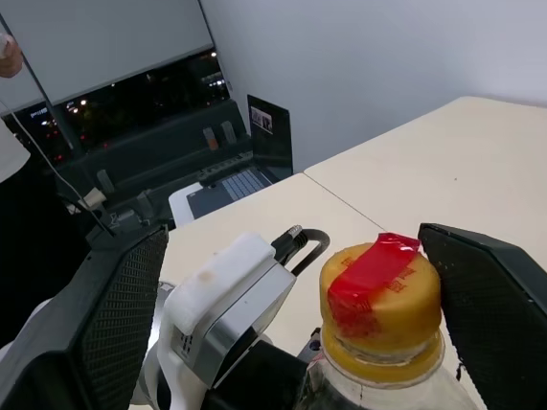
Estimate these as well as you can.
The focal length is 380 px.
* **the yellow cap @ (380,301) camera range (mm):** 81
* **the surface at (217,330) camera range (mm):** 113
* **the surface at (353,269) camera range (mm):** 90
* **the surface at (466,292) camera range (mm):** 79
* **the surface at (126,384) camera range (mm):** 72
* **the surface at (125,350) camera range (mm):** 71
